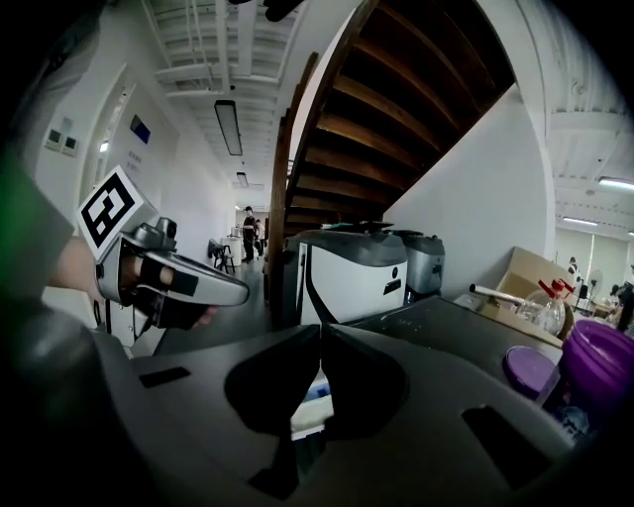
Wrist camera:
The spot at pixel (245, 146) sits 2.2 metres from the camera.
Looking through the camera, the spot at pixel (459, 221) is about 1.0 metres away.
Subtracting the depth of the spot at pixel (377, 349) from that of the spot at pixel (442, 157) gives 1.0 metres.
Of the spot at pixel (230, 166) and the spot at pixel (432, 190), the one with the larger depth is the spot at pixel (230, 166).
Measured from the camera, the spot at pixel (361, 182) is 1.5 metres away.
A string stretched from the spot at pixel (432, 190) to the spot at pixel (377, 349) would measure 1.7 metres.
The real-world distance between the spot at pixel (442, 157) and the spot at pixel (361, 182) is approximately 0.9 metres.
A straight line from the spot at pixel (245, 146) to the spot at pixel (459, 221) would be 3.3 metres long.
